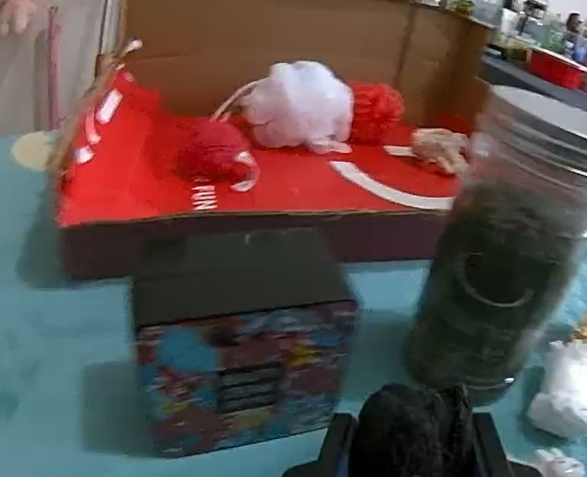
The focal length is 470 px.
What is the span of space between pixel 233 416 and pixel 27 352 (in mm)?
112

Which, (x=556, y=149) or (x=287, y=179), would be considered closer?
(x=556, y=149)

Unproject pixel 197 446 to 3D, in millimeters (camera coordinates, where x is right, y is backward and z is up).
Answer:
(-38, -155, -72)

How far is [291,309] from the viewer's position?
132 millimetres

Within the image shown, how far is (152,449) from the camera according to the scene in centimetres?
15.6

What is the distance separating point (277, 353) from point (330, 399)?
36 millimetres

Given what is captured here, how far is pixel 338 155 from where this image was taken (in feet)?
1.309

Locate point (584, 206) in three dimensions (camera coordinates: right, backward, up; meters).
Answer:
(0.095, -0.133, 0.013)

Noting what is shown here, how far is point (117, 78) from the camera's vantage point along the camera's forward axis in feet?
1.217

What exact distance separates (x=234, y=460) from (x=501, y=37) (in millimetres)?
1379

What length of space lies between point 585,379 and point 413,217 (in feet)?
0.400

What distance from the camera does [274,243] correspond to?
0.157 meters

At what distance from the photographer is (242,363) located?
0.138 meters

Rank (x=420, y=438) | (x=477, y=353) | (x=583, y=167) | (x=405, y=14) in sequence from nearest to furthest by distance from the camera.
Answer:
(x=420, y=438) → (x=583, y=167) → (x=477, y=353) → (x=405, y=14)

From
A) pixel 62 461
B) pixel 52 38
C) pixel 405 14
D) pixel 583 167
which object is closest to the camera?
pixel 583 167

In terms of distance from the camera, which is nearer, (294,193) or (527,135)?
(527,135)

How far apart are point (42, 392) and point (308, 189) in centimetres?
22.2

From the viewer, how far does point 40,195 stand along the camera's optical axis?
12.13 inches

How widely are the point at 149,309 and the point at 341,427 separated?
0.060m

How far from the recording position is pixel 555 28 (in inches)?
50.90

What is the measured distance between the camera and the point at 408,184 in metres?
0.369

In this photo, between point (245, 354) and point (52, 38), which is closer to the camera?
point (245, 354)

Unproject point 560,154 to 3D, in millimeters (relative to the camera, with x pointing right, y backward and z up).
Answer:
(80, -126, 29)
